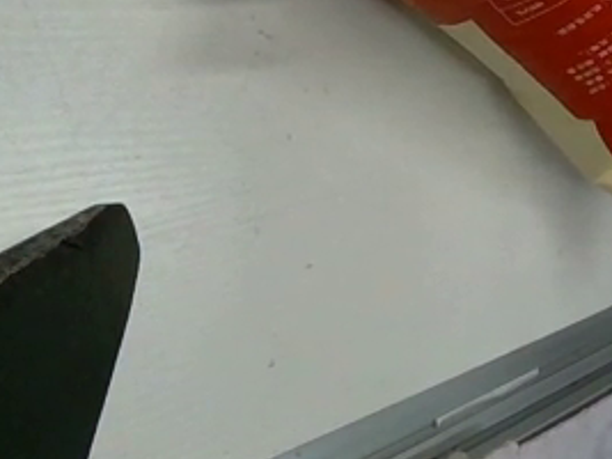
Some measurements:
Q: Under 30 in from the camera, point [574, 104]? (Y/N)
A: Y.
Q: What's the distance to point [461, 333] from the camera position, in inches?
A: Approximately 15.6 in.
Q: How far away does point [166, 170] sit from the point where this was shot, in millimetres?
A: Approximately 293 mm.
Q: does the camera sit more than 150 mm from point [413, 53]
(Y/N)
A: Y.
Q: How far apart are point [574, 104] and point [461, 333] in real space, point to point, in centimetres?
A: Approximately 11.6 cm.
